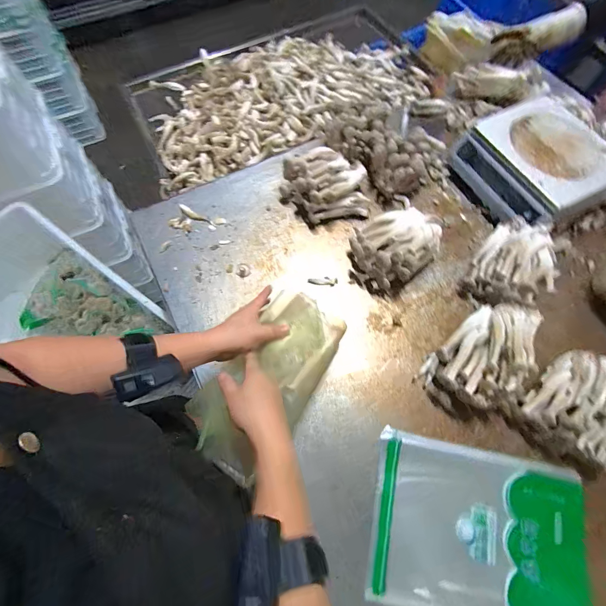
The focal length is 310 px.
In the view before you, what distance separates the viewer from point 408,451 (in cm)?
51.0

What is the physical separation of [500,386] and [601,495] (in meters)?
0.241

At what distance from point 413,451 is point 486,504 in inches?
4.96

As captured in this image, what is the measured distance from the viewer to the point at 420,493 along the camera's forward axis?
1.629 ft

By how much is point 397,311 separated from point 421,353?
0.091 m

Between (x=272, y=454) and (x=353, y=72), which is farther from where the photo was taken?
(x=353, y=72)

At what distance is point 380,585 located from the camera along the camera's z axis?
44.0 cm

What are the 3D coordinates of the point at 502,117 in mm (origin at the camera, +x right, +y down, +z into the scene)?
(418, -388, 655)

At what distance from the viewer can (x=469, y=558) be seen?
0.458 m

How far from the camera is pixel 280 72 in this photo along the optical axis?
0.955m

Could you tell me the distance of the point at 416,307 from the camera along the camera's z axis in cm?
61.6

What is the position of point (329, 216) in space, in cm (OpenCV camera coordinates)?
(5.9, -19.1, 68.9)

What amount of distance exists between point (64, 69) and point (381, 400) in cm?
204.6

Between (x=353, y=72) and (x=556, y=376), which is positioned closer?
(x=556, y=376)

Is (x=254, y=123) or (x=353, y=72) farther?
(x=353, y=72)

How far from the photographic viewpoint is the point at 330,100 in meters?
0.939

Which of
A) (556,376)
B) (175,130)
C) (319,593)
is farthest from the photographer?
(175,130)

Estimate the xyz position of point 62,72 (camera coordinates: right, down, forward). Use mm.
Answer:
(-1156, -1109, 1509)

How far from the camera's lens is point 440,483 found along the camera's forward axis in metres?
0.498

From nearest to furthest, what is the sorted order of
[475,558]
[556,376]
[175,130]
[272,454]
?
[272,454] < [475,558] < [556,376] < [175,130]

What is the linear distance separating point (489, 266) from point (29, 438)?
2.217 feet

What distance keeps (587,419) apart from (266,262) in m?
0.595

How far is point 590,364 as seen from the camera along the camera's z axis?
51.4cm
